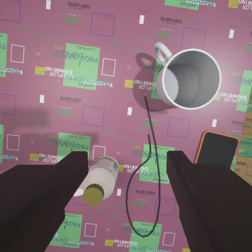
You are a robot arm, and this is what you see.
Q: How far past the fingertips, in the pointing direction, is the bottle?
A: 14.5 cm
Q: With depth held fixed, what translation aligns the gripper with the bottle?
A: 5.3 cm left; 8.0 cm down
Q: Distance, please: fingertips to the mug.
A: 28.1 cm
